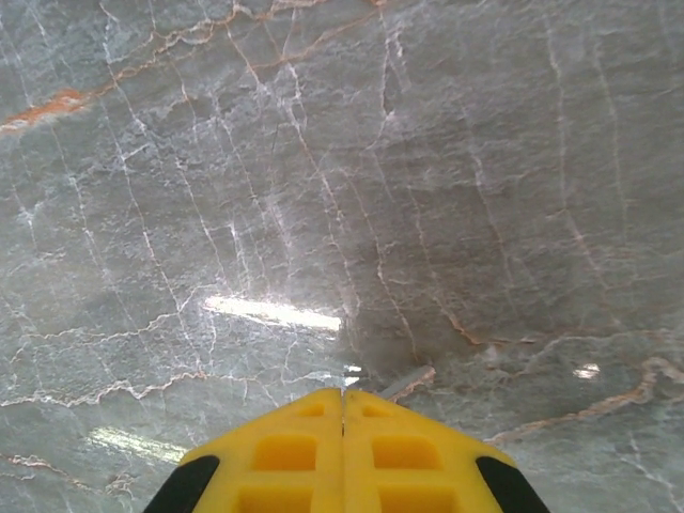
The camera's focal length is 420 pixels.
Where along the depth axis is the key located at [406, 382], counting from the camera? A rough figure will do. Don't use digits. Eleven centimetres.
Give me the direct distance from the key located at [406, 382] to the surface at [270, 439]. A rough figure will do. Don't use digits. Four centimetres.
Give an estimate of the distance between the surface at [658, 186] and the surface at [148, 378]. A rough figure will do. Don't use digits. Fourteen centimetres.
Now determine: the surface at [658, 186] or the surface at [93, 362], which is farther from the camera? The surface at [93, 362].
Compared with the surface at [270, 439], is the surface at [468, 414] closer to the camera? No.
